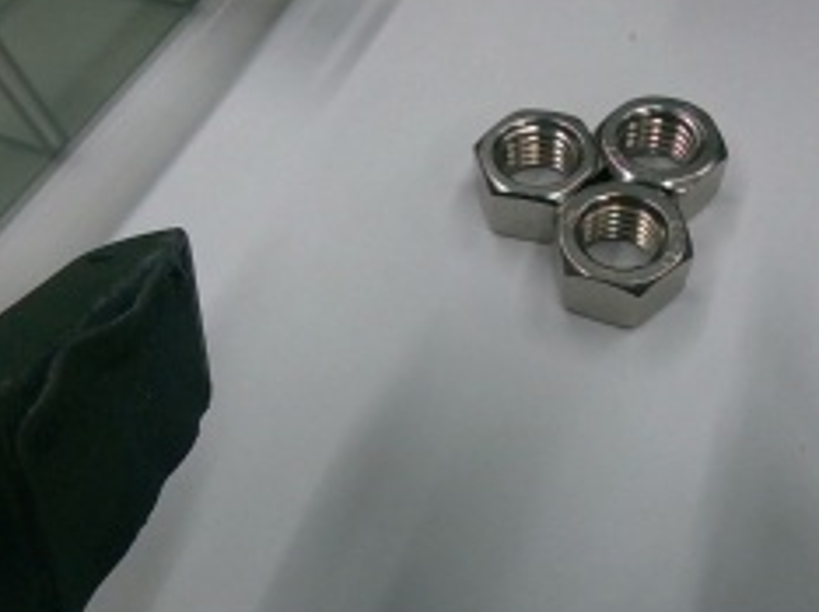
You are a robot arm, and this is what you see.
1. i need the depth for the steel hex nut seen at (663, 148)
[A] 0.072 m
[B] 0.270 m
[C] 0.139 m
[C]
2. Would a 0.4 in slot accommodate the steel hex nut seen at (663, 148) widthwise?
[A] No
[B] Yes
[A]
